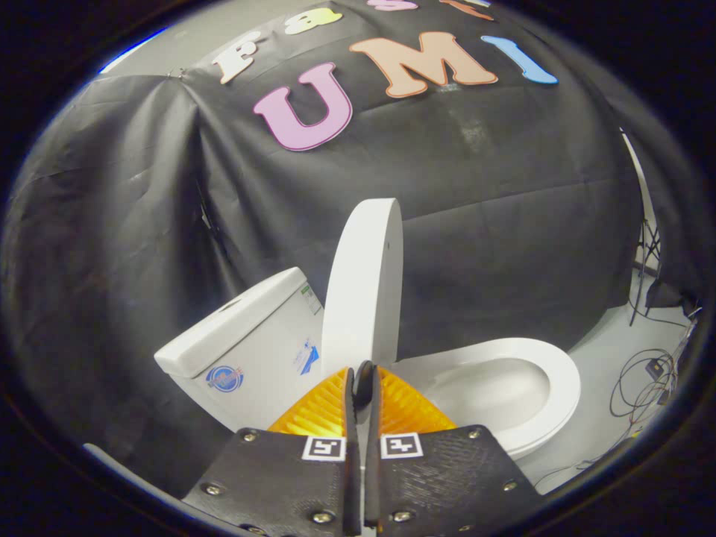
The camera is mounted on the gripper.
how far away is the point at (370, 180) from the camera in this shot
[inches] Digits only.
25.1
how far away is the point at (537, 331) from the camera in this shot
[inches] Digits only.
23.4
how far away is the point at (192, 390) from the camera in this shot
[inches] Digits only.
9.3
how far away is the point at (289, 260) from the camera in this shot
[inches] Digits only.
31.1
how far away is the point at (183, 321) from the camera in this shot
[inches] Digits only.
18.7
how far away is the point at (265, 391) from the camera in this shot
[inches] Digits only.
11.3
